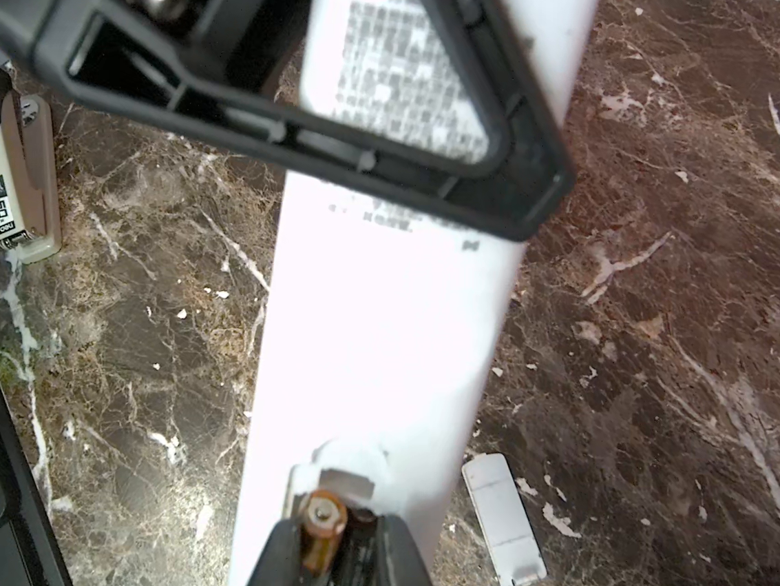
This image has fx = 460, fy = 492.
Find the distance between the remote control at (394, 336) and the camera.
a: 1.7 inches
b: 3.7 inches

b: 3.7 inches

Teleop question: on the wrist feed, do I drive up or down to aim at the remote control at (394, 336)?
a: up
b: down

a: up

